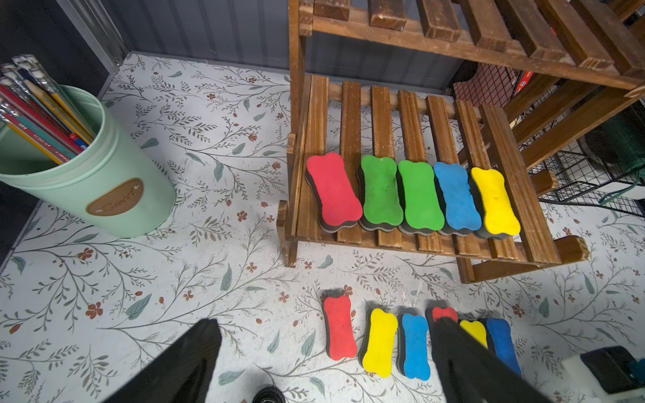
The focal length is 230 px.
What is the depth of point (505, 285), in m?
0.373
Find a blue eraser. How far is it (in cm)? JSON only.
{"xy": [415, 323], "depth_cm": 31.2}
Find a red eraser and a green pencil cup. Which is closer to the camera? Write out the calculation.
Red eraser: pixel (341, 343), depth ≈ 29.0 cm
Green pencil cup: pixel (111, 186), depth ≈ 24.5 cm
Comparison: 24.5 < 29.0
Answer: green pencil cup
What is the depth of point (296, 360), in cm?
29.3
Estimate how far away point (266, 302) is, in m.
0.316
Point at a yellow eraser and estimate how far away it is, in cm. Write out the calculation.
Location: (384, 323)
Edge pixels: (368, 341), (394, 345)
Apparent size = √((394 - 368)² + (345 - 341)²) = 26 px
Real size ≈ 3.5 cm
Distance = focal length × real size / apparent size = 230 × 3.5 / 26 = 31.0 cm
